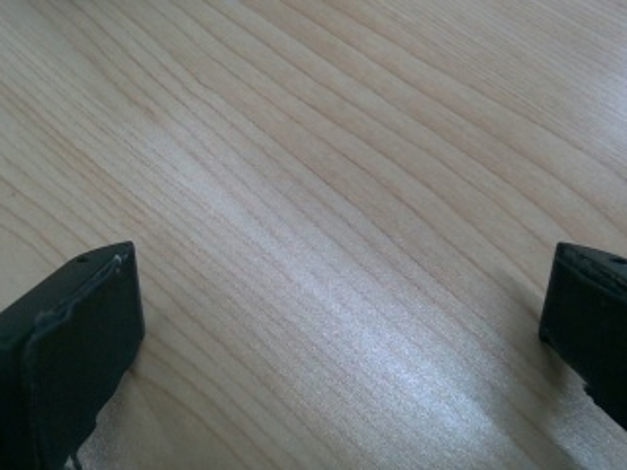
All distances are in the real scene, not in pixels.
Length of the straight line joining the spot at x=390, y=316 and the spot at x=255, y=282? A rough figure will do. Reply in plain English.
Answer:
Around 3 centimetres.
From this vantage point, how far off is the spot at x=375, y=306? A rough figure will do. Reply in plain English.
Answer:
10 centimetres.
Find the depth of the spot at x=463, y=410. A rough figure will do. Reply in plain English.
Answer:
I'd say 9 centimetres.
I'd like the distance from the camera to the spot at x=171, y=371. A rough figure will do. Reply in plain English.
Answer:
Maybe 9 centimetres.
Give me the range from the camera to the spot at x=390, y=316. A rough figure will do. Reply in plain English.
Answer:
Depth: 10 centimetres.
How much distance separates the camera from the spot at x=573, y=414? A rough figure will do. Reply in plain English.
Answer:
I'd estimate 9 centimetres.
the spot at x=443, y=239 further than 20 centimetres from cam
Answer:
no
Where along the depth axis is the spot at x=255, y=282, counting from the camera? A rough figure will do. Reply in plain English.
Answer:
The camera is 10 centimetres from the spot at x=255, y=282.
